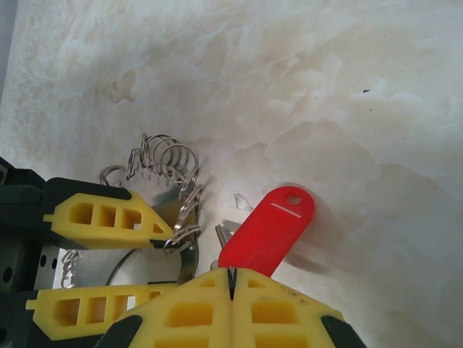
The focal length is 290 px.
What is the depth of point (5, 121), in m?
0.525
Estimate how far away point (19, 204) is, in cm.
12.6
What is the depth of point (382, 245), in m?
0.099
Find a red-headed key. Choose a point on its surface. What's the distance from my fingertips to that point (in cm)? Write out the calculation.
Where the fingertips would meet: pixel (233, 284), depth ≈ 9.3 cm
Red-headed key: pixel (261, 243), depth ≈ 10.7 cm
Forward = object depth − fingertip depth = 10.7 − 9.3 = 1.4 cm
Right of the fingertips ≈ 1.1 cm
Down from the fingertips ≈ -1.0 cm
Straight-line distance = √(forward² + right² + down²) = √(1.4² + 1.1² + (-1.0)²) = 2.0 cm
